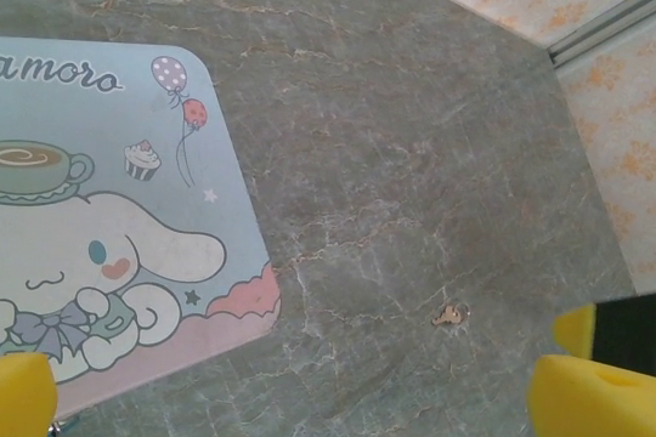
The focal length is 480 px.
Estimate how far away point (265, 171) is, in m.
0.310
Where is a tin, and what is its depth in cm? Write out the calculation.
Location: (84, 211)
Edges: (91, 43), (91, 403)
Size in pixels = 403 - 43 = 360 px
Physical size ≈ 13.0 cm
Depth = focal length · physical size / size in pixels = 480 · 13.0 / 360 = 17.3 cm
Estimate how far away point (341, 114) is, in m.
0.374
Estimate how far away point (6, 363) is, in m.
0.084
